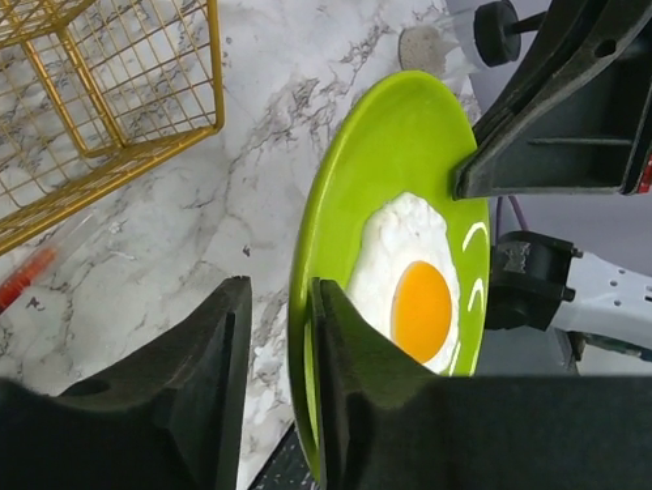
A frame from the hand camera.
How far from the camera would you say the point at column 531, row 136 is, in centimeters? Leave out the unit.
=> 22.3
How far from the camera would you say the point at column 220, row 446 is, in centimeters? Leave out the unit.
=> 8.8
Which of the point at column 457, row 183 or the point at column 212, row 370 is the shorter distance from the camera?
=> point at column 212, row 370
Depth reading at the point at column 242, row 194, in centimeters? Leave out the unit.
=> 38.0
